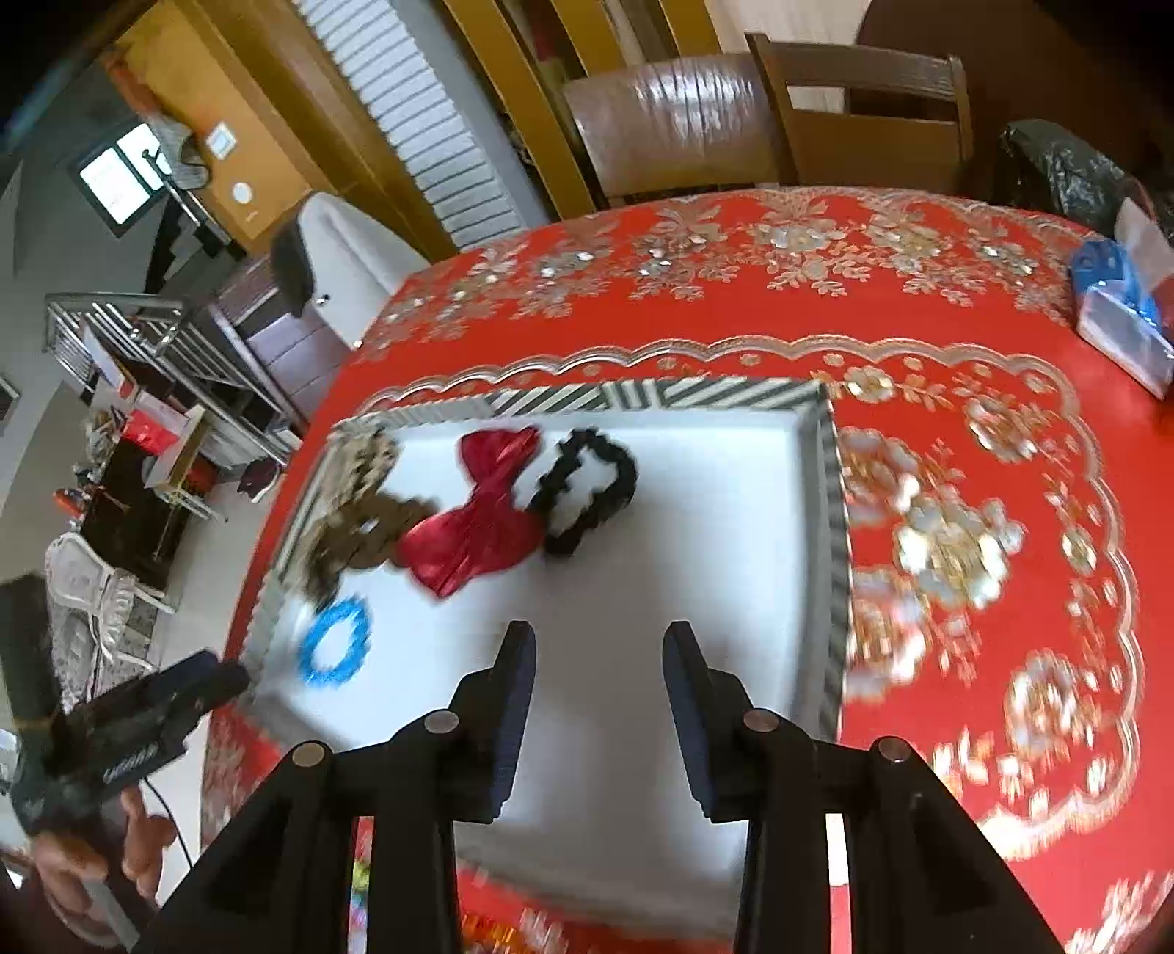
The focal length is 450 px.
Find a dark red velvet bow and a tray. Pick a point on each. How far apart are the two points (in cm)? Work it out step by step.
Dark red velvet bow: at (486, 534), depth ≈ 21.9 cm
Tray: at (731, 538), depth ≈ 19.6 cm
Difference across the image ≈ 11.4 cm
Depth difference = 21.9 − 19.6 = 2.3 cm
Straight-line distance = √(difference across the image² + depth difference²) = √(11.4² + 2.3²) = 11.6 cm
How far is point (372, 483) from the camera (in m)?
0.282
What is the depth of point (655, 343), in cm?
27.5
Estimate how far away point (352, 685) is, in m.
0.228
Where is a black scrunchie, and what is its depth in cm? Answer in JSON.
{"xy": [617, 494], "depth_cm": 21.4}
